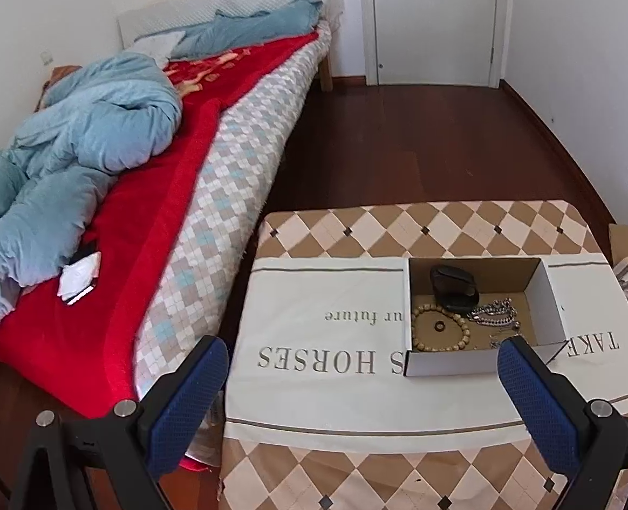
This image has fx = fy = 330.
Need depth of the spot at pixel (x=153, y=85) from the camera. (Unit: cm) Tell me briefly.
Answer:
Estimated at 66 centimetres.
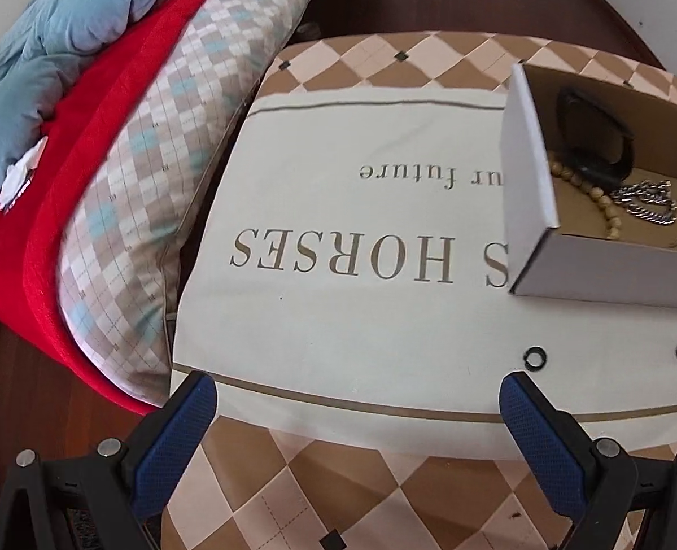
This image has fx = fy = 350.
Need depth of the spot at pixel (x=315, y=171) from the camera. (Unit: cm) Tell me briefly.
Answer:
Estimated at 24 centimetres.
